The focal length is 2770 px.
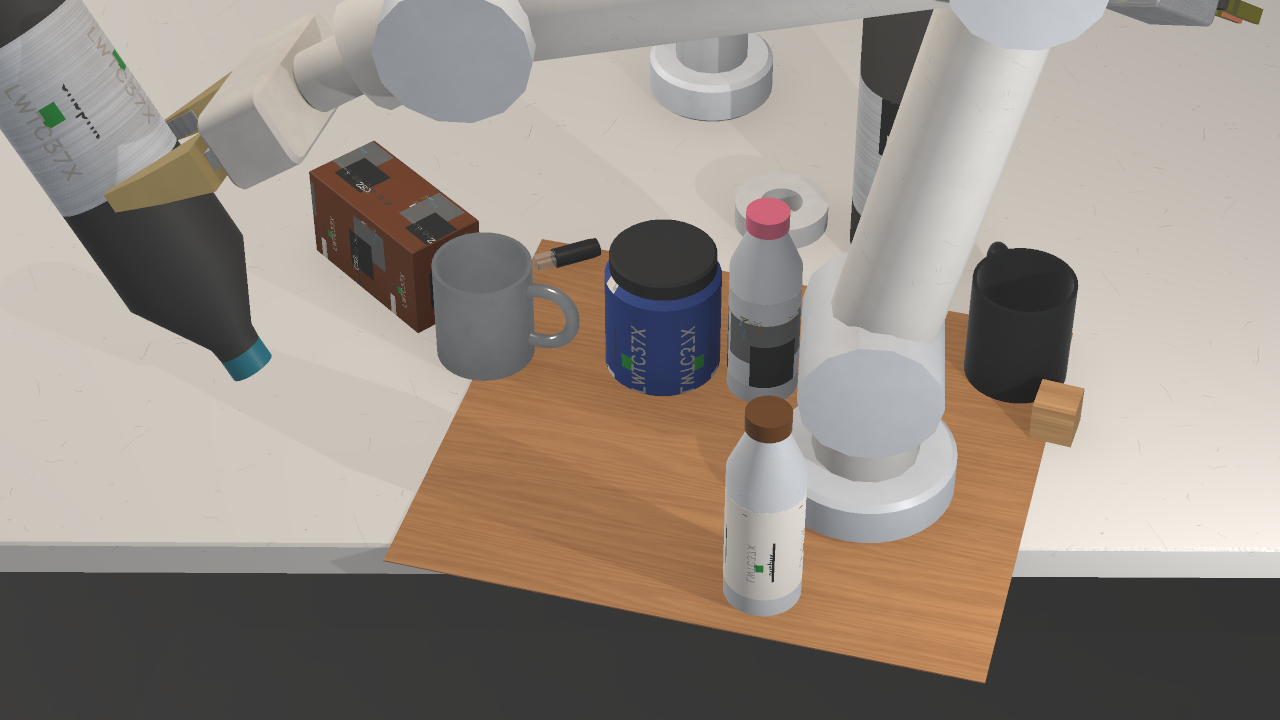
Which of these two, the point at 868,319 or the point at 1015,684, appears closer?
the point at 868,319

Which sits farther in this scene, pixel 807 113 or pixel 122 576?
pixel 122 576

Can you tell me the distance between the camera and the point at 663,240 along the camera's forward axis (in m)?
1.927

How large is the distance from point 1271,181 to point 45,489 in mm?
961

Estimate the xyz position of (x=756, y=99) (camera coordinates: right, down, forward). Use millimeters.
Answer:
(93, -208, 2208)

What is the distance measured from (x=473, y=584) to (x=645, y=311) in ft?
4.059

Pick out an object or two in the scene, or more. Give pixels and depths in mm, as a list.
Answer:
- jar (663, 307): 1900 mm
- mug (491, 307): 1929 mm

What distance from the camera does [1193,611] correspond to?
3.059 m

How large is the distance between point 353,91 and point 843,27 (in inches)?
28.40

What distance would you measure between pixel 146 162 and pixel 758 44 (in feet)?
2.144

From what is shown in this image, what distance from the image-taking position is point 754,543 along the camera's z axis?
175.5 centimetres

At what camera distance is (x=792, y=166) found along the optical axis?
2.164 meters

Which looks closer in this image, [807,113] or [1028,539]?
[1028,539]

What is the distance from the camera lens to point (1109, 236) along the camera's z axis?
209.7cm

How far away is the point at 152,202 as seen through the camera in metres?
1.699

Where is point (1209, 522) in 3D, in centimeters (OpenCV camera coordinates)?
(38.4, 11.0, 186.4)

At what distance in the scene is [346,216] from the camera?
2.020 metres

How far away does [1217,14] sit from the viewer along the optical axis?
2.098 meters
